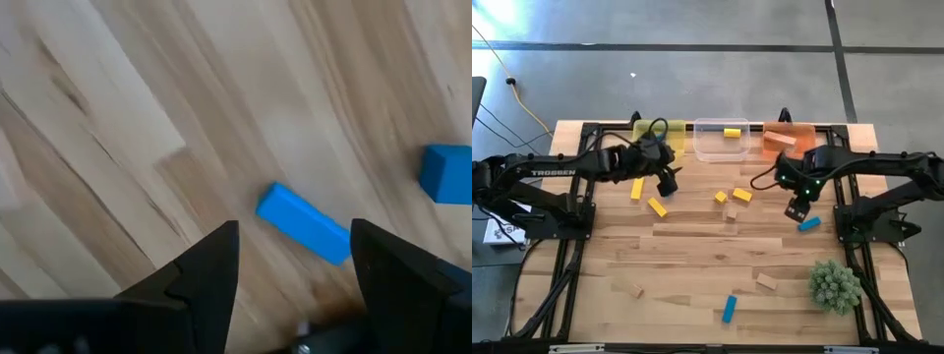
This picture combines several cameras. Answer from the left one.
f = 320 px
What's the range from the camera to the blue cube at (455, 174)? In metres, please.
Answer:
0.176 m
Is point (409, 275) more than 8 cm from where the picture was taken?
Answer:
no
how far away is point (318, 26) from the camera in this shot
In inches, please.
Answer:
7.4 in
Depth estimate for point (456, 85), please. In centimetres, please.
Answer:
18.5 cm
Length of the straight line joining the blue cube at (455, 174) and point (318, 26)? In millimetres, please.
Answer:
121 mm
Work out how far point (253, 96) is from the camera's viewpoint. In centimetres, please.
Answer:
21.0 cm
